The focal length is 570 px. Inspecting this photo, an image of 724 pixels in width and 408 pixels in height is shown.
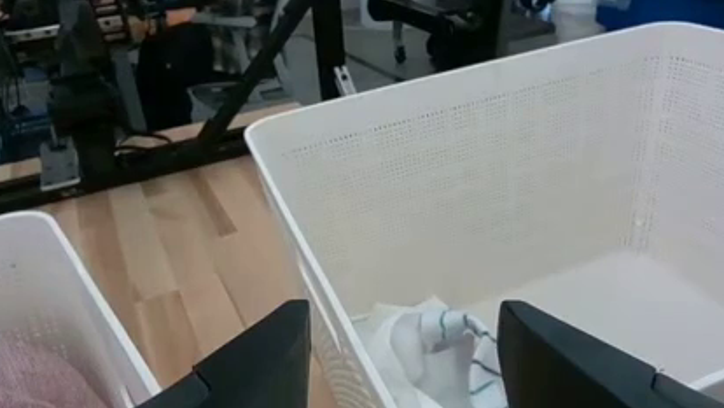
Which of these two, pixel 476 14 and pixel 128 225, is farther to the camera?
pixel 476 14

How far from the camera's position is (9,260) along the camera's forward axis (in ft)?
0.931

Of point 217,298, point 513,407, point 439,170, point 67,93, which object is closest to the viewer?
point 513,407

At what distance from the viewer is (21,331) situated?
0.976 ft

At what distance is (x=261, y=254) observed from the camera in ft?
2.082

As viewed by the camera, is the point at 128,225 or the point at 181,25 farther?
the point at 181,25

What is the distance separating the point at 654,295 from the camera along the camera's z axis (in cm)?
49.6

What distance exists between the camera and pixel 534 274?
520 millimetres

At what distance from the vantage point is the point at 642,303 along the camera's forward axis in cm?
48.7

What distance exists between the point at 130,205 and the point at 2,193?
201 mm

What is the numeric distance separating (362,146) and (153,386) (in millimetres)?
256

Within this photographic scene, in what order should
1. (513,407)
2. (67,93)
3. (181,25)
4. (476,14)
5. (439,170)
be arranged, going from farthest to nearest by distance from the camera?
(181,25), (476,14), (67,93), (439,170), (513,407)

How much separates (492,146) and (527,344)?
0.373m

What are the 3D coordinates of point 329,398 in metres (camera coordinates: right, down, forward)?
(-0.026, 0.155, 0.446)

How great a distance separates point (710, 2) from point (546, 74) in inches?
90.04

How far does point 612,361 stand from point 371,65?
3959mm

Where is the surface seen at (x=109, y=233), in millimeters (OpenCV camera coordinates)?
(-312, 37, 693)

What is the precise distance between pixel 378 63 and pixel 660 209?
358.5cm

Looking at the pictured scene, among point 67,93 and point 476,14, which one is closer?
point 67,93

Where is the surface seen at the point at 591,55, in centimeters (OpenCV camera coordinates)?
(18.3, -11.8, 45.7)

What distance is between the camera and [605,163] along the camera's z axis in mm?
501

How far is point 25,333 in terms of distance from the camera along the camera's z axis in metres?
0.298

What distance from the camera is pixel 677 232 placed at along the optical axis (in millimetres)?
500
